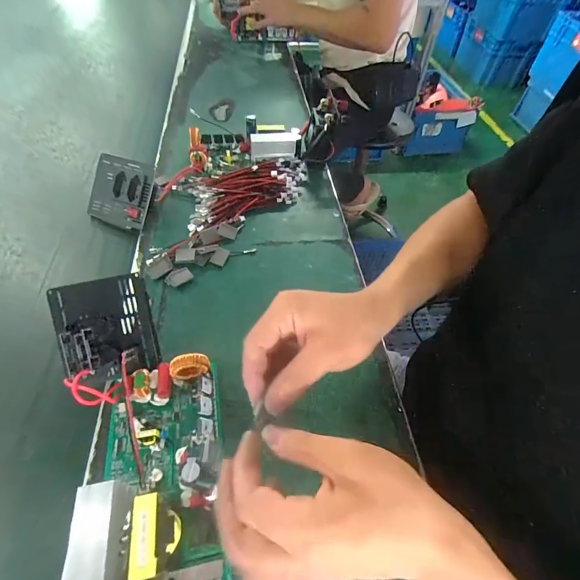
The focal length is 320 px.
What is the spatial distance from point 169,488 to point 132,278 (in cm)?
18.8

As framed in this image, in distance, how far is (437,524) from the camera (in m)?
0.179

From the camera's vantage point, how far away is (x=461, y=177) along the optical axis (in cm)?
189.7

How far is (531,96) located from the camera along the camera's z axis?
216.0 cm

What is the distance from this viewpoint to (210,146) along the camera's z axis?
0.554m

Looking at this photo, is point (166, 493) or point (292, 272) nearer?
point (166, 493)

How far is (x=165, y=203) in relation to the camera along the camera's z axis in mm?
475

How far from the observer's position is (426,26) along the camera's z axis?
1382 mm

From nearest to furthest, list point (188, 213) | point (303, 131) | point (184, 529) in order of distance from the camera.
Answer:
point (184, 529)
point (188, 213)
point (303, 131)

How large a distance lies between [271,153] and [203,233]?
7.30 inches

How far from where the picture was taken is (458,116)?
71.43 inches

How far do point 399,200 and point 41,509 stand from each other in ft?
6.647

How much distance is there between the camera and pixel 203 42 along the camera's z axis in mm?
851

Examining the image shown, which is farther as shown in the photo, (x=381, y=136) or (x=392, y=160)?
(x=392, y=160)

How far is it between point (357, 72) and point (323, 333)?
98.0 cm

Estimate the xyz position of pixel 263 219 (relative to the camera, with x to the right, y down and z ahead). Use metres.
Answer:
(-0.038, -0.101, 0.463)

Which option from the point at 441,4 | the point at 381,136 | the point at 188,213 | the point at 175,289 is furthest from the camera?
the point at 441,4

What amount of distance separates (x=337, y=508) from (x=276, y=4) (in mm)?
1039

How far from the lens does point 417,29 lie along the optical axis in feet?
4.591

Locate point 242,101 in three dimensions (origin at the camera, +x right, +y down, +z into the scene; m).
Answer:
(-0.100, -0.397, 0.680)

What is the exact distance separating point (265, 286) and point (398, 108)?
1.003 m

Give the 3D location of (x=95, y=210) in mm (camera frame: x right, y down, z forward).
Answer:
(-276, -113, 458)

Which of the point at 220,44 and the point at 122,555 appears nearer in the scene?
the point at 122,555
